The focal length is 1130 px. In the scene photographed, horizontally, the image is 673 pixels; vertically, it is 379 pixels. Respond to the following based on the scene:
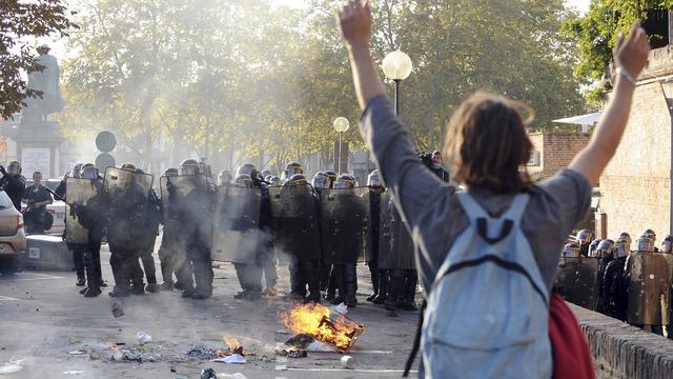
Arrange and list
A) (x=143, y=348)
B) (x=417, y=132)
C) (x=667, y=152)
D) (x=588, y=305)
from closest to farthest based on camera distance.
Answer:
(x=143, y=348), (x=588, y=305), (x=667, y=152), (x=417, y=132)

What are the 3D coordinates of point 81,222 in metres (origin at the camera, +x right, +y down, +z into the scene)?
(-3.59, 0.47, 15.88)

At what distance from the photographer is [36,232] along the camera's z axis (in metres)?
22.9

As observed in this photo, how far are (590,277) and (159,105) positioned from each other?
42954 millimetres

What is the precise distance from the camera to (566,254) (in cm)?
1353

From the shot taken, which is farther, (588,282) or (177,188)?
(177,188)

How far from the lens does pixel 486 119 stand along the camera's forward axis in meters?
2.92

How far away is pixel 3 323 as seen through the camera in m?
12.5

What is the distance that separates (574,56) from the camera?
47.8 meters

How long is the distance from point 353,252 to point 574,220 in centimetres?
1243

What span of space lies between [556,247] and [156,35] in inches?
1982

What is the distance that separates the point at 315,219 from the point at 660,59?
32.0 feet

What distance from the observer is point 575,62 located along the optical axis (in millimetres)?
47625

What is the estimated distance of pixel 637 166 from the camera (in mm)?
24156

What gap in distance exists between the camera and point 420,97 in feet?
130

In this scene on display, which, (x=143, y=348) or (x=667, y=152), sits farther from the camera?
(x=667, y=152)

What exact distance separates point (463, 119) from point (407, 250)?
12.1 m

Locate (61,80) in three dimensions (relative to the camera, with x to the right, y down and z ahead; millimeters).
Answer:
(-13533, -5356, 55531)

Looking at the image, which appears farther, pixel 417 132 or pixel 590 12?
pixel 417 132

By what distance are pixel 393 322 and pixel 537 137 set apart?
3144cm

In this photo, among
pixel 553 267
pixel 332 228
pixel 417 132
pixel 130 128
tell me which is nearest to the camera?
pixel 553 267

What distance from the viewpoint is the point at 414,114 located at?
40.2 m

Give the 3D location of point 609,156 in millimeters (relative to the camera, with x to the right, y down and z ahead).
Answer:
(761, -92, 3146)
